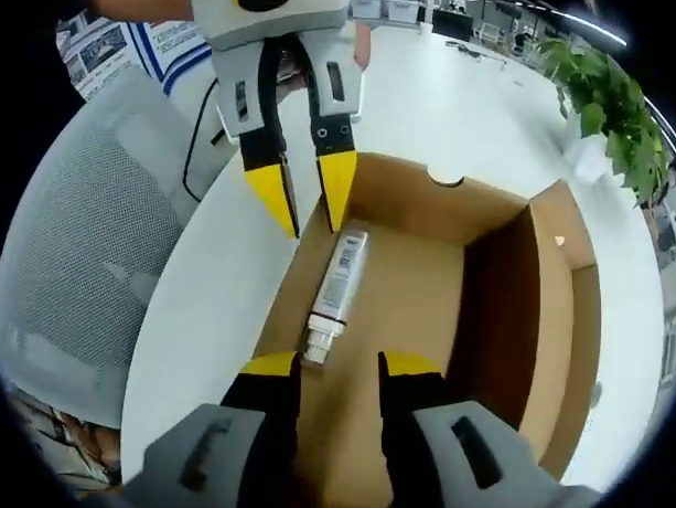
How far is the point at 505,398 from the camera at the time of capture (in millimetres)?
99

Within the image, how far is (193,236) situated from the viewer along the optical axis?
24.6 centimetres

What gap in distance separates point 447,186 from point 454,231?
0.187ft

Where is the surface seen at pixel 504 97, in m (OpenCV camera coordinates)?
(0.451, -0.418, 0.396)

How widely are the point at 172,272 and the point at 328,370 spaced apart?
209 millimetres

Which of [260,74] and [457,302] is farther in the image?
[457,302]

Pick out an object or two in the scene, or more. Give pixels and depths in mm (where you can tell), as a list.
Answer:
- bench (204, 309): 206 mm
- tube (336, 285): 176 mm
- mesh chair (77, 254)
- plant (610, 110)
- shoe box (447, 276): 202 mm

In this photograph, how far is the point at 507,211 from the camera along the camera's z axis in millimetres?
145

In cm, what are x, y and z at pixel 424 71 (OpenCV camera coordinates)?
(22.8, -48.0, 44.1)

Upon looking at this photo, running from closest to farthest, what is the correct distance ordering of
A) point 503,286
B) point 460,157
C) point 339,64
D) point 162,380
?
1. point 339,64
2. point 503,286
3. point 162,380
4. point 460,157

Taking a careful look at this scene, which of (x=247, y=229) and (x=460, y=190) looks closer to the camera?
(x=460, y=190)

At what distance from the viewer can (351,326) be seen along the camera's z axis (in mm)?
189

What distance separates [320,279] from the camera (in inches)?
7.13

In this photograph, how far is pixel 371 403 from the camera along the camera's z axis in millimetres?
159

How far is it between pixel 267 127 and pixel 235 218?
0.542 feet

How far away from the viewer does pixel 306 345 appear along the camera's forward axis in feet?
0.543

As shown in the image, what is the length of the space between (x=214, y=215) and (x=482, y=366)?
320mm

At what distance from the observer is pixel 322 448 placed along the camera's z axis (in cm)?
14.2
